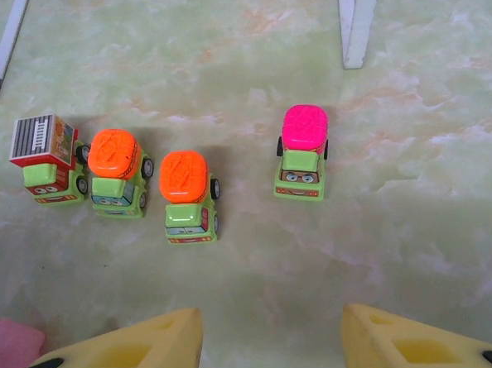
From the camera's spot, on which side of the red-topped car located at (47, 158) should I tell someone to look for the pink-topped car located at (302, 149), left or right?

right

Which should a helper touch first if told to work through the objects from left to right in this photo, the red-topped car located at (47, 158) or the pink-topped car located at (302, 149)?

the red-topped car

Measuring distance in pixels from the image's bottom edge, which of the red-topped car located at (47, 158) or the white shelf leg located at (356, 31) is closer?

the red-topped car

